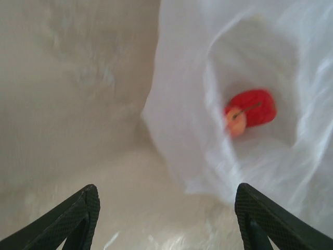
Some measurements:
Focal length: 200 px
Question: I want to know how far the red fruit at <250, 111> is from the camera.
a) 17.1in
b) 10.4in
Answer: b

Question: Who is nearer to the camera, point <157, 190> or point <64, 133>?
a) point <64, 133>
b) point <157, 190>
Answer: a

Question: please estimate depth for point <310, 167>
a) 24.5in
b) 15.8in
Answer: b

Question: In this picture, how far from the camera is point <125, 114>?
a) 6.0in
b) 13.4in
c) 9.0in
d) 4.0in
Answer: c

